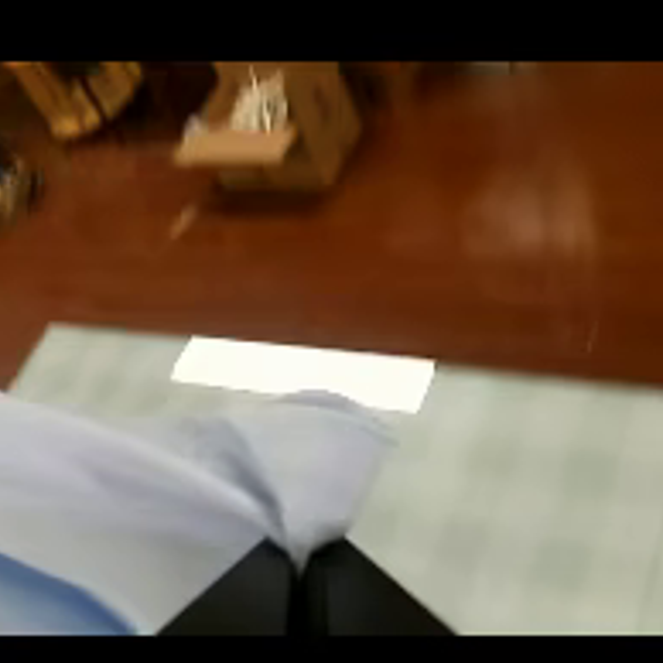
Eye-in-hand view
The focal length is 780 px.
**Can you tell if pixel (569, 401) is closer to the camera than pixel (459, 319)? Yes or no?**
yes

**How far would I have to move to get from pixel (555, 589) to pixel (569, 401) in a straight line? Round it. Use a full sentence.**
Between pixel (555, 589) and pixel (569, 401), the distance is 0.16 m.

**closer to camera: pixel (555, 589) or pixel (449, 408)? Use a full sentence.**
Pixel (555, 589) and pixel (449, 408) differ in depth, and the closer of them is pixel (555, 589).

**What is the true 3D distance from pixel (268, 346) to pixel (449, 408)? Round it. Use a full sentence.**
The 3D distance between pixel (268, 346) and pixel (449, 408) comes to 0.22 m.

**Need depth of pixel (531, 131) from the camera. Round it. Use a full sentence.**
From where the picture was taken, pixel (531, 131) is about 0.88 m away.

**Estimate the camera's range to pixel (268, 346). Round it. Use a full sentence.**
The distance from the camera to pixel (268, 346) is 0.81 m.

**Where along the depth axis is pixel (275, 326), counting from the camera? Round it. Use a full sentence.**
The estimated depth of pixel (275, 326) from the camera is 0.84 m.

